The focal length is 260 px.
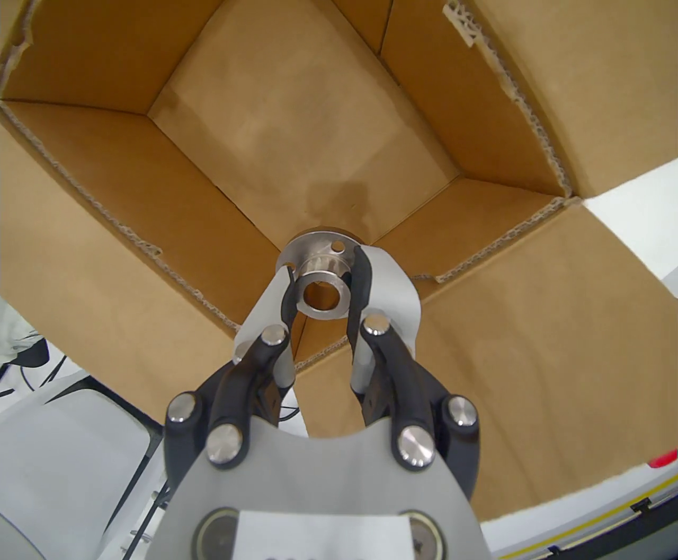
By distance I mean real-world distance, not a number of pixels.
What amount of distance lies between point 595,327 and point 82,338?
342mm

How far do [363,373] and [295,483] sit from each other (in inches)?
1.64

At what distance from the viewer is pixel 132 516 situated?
0.999 feet

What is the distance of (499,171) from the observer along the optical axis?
182 millimetres

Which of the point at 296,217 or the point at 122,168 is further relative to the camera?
the point at 296,217

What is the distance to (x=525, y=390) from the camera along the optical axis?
129 millimetres

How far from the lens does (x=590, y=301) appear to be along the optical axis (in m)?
0.121

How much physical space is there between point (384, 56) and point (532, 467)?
0.320 meters

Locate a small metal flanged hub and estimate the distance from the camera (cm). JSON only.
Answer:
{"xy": [323, 289], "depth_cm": 12.7}

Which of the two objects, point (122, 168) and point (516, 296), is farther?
point (122, 168)

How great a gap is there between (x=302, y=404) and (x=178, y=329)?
113 mm

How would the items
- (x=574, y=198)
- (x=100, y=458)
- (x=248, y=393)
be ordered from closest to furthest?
(x=248, y=393) < (x=574, y=198) < (x=100, y=458)

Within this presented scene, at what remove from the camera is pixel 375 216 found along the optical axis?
29.7 cm

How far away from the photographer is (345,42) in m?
0.229

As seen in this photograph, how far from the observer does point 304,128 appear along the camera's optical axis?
266 millimetres

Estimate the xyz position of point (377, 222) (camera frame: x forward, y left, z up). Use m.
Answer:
(0.300, -0.056, 0.058)

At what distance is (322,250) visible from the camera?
0.121 meters

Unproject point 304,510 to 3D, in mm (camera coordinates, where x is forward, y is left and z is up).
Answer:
(48, 5, -48)
